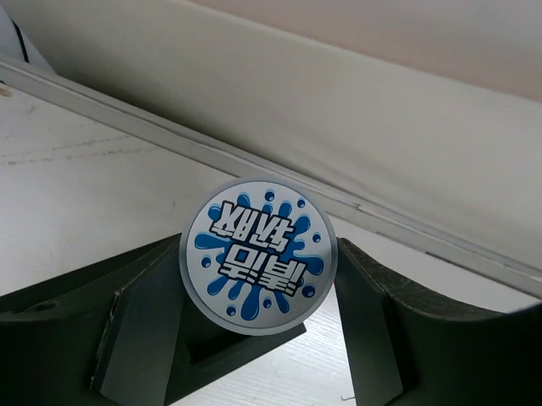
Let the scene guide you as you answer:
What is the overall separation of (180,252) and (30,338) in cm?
8.1

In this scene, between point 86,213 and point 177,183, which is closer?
point 86,213

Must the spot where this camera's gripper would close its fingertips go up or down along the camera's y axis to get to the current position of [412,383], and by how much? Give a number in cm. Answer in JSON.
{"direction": "down", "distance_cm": 2.1}

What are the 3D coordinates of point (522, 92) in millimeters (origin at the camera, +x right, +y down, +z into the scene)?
(188, -87, 248)

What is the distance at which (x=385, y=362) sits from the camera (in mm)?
80

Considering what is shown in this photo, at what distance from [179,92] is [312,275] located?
34.3 cm

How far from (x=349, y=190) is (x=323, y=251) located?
13.85 inches

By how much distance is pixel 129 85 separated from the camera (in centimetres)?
43.5

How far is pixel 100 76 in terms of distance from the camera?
0.44 meters

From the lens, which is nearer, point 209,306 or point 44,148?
point 209,306

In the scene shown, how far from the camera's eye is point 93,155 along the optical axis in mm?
384

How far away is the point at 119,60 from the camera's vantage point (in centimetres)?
39.4

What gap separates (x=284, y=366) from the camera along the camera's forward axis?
36.2cm

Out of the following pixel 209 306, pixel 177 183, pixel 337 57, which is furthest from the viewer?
pixel 177 183

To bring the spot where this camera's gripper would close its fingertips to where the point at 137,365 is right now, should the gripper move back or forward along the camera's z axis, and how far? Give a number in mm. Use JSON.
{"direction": "back", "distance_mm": 57}

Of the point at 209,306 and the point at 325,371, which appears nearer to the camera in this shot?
the point at 209,306

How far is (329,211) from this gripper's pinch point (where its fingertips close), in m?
0.31

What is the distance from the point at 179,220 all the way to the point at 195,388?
20.6 centimetres

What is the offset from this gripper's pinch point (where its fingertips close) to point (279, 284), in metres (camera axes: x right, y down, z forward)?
(0.008, 0.015, -0.016)

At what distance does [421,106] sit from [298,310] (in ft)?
0.76

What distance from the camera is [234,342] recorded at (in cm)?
23.6

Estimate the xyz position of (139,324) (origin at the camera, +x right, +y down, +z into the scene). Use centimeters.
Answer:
(-3.8, 3.3, 9.3)

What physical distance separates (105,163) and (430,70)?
1.144 ft

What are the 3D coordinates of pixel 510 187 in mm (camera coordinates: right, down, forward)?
(250, -22, 346)

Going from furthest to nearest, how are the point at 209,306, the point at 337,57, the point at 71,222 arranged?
the point at 71,222 → the point at 337,57 → the point at 209,306

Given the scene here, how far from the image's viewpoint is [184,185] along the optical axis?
0.40 meters

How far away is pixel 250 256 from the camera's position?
5.27 inches
